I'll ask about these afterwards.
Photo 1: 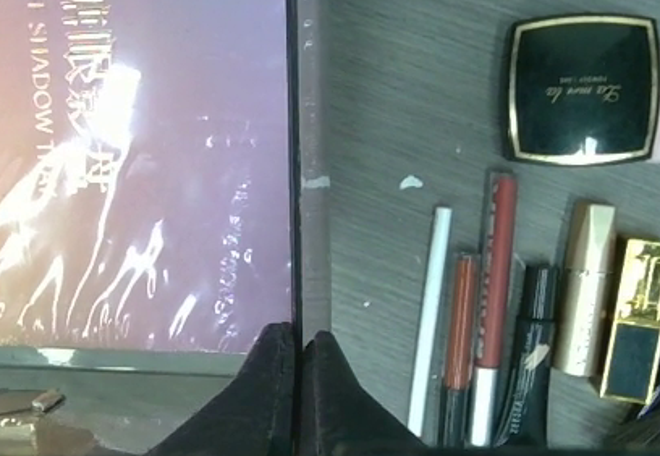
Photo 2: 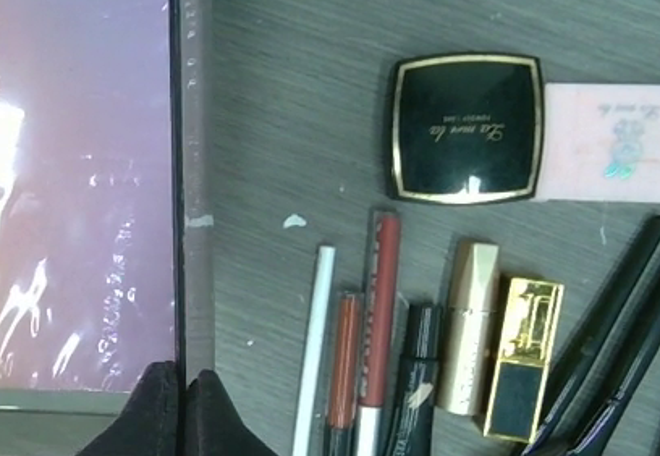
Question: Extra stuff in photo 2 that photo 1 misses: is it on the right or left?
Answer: right

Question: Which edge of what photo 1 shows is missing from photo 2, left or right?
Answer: left

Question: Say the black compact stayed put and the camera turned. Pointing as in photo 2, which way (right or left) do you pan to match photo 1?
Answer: left

